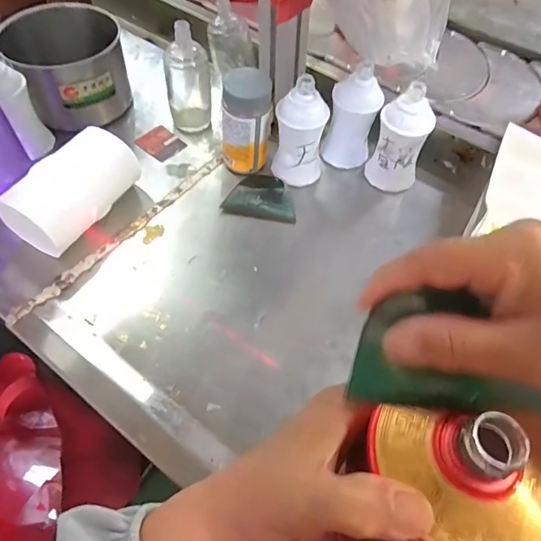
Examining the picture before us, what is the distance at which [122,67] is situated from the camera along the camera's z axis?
564 millimetres

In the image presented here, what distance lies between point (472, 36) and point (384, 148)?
0.304 m

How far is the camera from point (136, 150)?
1.781ft

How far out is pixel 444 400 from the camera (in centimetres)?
20.8

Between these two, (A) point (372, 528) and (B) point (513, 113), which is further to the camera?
(B) point (513, 113)

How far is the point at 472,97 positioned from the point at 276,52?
278mm

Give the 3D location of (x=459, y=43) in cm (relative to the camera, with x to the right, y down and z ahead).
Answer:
(27.3, -32.8, 63.9)

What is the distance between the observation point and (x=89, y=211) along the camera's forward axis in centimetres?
44.1

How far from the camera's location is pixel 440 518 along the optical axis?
0.605ft

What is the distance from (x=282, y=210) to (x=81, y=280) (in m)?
0.222

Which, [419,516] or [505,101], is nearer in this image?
[419,516]

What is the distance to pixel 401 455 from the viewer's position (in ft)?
0.650

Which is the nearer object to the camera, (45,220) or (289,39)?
(45,220)

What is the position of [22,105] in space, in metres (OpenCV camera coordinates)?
(-0.273, -0.181, 0.486)

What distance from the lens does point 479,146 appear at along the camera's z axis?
0.523 metres

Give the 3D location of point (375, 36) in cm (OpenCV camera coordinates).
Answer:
(9.7, -21.5, 40.8)

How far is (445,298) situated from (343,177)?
36.4 centimetres

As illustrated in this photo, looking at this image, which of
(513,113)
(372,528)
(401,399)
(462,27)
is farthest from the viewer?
(462,27)

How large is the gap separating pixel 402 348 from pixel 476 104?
19.59 inches

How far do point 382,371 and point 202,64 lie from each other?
17.56 inches

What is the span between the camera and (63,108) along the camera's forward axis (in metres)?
0.534

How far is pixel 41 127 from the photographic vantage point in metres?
0.526

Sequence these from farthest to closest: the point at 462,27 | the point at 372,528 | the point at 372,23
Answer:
the point at 462,27 > the point at 372,23 > the point at 372,528
